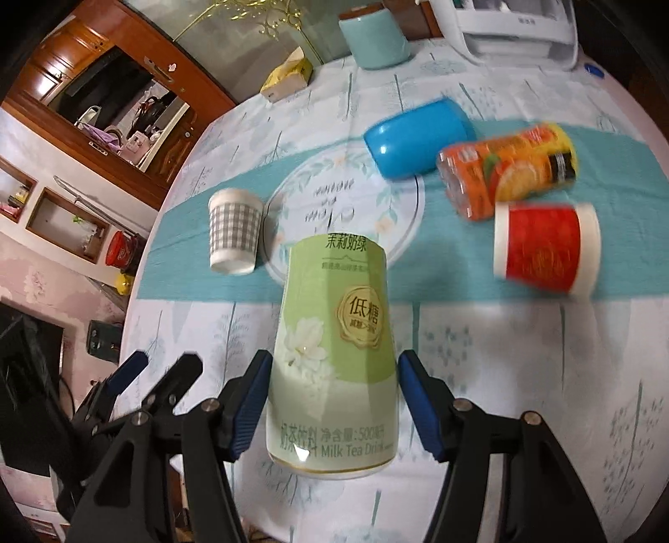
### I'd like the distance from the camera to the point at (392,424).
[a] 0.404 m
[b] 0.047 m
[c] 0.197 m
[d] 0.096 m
d

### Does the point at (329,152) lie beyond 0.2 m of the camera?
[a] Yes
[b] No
a

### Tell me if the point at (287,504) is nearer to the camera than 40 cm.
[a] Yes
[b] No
a

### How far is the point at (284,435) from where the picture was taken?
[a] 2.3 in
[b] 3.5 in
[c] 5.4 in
b

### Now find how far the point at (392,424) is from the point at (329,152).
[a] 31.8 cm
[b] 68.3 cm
a

